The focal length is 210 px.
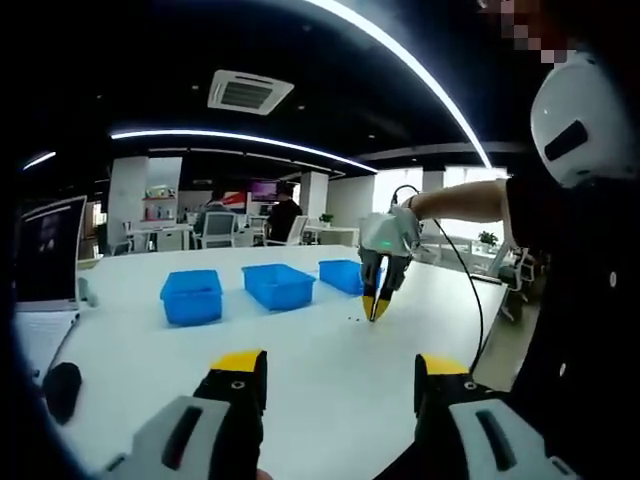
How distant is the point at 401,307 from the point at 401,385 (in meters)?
0.256

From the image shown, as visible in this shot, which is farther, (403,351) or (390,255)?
(390,255)

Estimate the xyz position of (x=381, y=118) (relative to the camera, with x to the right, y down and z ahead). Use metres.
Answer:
(0.731, -2.044, 2.601)

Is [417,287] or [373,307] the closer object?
[373,307]

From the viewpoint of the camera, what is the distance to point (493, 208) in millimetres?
287

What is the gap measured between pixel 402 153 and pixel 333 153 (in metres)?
1.420

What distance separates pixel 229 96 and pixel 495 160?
4.445 metres

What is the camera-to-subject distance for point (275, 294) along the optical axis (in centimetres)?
39.5

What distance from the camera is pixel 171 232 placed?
2.404 m

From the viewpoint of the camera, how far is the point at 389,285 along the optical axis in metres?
0.354

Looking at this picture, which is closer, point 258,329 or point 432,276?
point 258,329

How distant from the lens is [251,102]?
6.372 feet

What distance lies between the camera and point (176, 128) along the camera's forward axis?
2219mm

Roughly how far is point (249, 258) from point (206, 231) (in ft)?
5.705

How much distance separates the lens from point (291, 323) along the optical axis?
339mm

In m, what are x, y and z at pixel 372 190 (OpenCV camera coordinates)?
(0.907, -1.475, 4.563)

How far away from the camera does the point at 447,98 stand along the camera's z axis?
1526 mm
